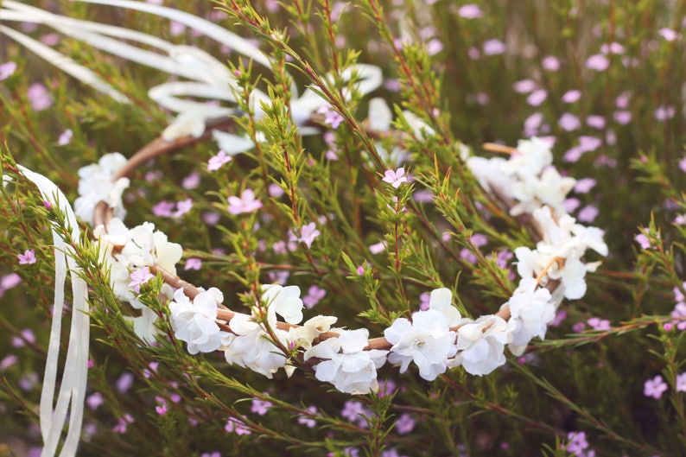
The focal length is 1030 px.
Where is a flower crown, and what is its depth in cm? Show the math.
Position in the image: (342, 345)
Endpoints: (113, 289), (584, 281)
Size in the image = sqrt((584 - 113)^2 + (289 - 281)^2) = 471 px
Real size: about 18.0 cm
Depth = focal length * real size / size in the image = 1030 * 18.0 / 471 = 39.4 cm
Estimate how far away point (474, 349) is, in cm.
38.9
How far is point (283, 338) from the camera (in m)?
0.384
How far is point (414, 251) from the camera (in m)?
0.396
